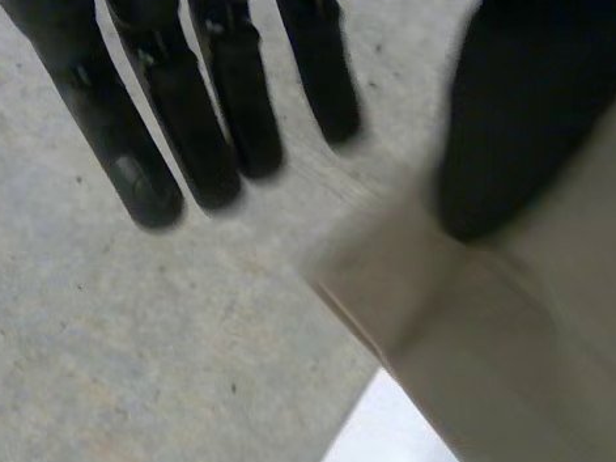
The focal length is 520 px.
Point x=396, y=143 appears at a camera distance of 19.7 in.
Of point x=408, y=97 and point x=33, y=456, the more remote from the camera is point x=408, y=97.
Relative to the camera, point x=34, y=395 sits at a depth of 16.6 in.
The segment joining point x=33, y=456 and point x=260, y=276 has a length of 9.4 in.
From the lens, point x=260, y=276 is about 18.2 in away.
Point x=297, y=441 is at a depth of 17.7 in.
